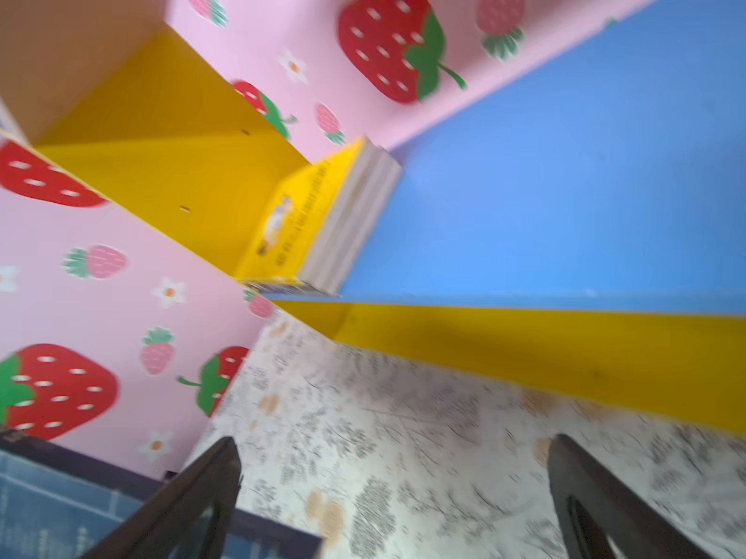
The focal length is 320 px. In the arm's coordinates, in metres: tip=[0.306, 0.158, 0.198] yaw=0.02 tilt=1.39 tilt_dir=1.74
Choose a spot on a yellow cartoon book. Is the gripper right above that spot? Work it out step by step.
Yellow cartoon book: at (318, 210)
Where the gripper would land: (467, 498)
Offset right in the picture ≈ -0.077 m
Offset up in the picture ≈ 0.218 m
Picture right, in the arm's axes = (cos(yaw), sin(yaw)) = (cos(0.02), sin(0.02)) = (1.000, 0.020)
Picture up, in the arm's axes = (-sin(yaw), cos(yaw)) = (-0.020, 1.000)
Move = offset right × picture right + offset up × picture up = -0.077 × (1.000, 0.020) + 0.218 × (-0.020, 1.000) = (-0.081, 0.216) m
New position = tip + move = (0.306, 0.158) + (-0.081, 0.216) = (0.225, 0.374) m
Distance to move = √((-0.081)² + 0.216²) = 0.231 m
Lined up (within 0.02 m)? 0.231 ≥ 0.02, so no
